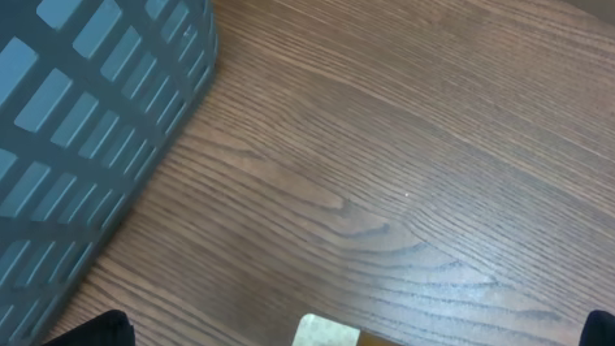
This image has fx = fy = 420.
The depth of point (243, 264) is 319 mm.
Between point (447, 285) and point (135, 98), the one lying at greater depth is point (447, 285).
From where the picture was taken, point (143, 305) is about 316 mm away.
